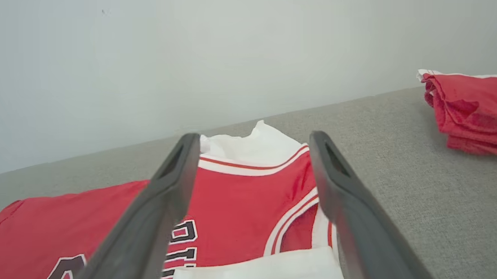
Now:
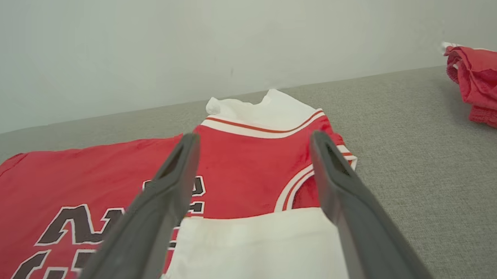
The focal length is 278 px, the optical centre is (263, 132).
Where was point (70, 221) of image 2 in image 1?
[68, 272]
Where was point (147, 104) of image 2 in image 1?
[140, 136]
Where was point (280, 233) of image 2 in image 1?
[270, 277]
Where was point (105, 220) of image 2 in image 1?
hidden
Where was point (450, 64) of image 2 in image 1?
[427, 91]
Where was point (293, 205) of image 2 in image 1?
[281, 248]
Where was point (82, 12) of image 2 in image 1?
[73, 52]
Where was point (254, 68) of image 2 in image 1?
[244, 96]
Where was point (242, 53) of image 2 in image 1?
[231, 82]
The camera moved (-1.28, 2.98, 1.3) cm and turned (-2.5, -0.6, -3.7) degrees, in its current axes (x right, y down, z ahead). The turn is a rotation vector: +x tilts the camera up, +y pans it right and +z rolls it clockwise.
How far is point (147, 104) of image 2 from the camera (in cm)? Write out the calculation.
In image 1: (140, 136)
Lens distortion: small
Corrected for the turn = (140, 136) rotated by (2.5, 0.6, 3.7) degrees = (144, 116)
Shift in y = 116 − 104 = 12 px
Pixels from centre = 116 − 132 = -16 px
Depth = (focal length × move down − pixels from centre × move ahead) / shift = (278 × 2.98 − (-16) × 1.3) / 12 = (828.44 − (-20.8)) / 12 = 849.24 / 12 = 70.8 cm
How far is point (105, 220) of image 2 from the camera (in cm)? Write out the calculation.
In image 1: hidden, so can't triangulate
Estimated depth ≈ 26.1 cm
